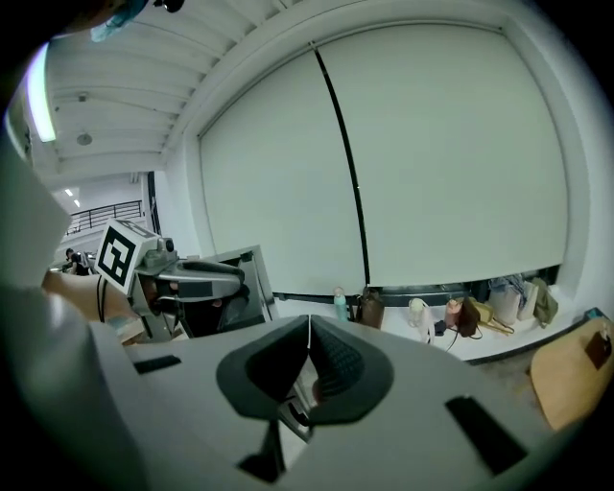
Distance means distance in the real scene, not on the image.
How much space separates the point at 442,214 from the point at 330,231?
27.65 inches

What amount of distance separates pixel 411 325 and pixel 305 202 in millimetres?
1098

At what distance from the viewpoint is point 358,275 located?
990 mm

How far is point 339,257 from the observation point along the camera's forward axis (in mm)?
1014

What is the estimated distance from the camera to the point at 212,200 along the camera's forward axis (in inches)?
60.27

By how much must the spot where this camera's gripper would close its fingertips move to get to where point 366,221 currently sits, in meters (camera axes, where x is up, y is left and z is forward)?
(0.201, -0.353, 0.737)

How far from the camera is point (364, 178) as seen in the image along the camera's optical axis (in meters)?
0.79

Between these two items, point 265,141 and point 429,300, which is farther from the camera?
point 265,141

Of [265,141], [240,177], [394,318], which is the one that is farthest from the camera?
[240,177]

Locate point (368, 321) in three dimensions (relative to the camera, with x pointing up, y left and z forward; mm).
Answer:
(-463, -356, 785)

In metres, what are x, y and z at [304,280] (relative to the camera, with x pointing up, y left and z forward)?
(-0.295, 0.045, 1.194)

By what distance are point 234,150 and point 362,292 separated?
5.712 feet

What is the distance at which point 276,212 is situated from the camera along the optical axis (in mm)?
1147

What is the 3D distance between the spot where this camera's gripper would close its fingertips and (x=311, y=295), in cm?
121.8

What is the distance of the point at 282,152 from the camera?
3.251ft

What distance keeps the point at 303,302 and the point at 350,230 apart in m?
0.79

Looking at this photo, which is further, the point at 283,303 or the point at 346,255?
the point at 283,303

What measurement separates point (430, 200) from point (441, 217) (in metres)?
0.11

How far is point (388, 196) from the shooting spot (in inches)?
29.67

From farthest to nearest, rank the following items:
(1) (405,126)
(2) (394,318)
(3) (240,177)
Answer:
(3) (240,177)
(2) (394,318)
(1) (405,126)

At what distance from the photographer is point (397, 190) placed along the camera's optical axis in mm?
721

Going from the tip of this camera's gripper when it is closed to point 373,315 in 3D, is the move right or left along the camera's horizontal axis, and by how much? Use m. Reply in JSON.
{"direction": "right", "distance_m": 0.397}

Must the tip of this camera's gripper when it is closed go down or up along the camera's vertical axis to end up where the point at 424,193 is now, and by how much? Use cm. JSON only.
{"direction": "up", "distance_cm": 34.3}

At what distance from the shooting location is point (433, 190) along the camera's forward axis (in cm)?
63.0

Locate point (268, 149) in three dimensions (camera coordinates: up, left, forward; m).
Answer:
(0.788, 0.342, 1.036)

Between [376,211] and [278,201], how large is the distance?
0.73m

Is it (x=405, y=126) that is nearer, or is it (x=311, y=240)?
(x=405, y=126)
